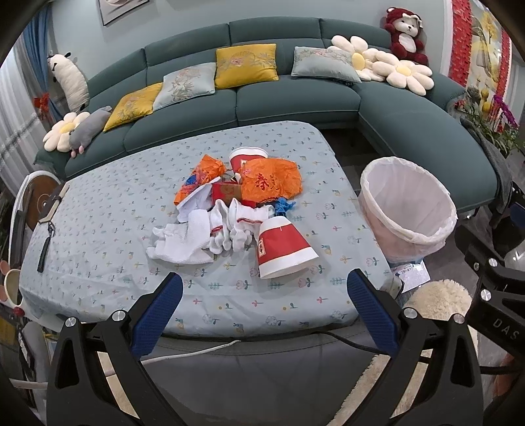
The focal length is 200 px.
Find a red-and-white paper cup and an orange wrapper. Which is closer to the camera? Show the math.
Red-and-white paper cup: at (283, 250), depth ≈ 29.2 cm
Orange wrapper: at (268, 179), depth ≈ 38.0 cm
Depths: 29.2 < 38.0
Closer to the camera: red-and-white paper cup
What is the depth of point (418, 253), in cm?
30.2
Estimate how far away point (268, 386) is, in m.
0.20
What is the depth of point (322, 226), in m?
0.35
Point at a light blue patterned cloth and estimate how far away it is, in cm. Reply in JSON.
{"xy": [99, 268], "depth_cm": 33.6}
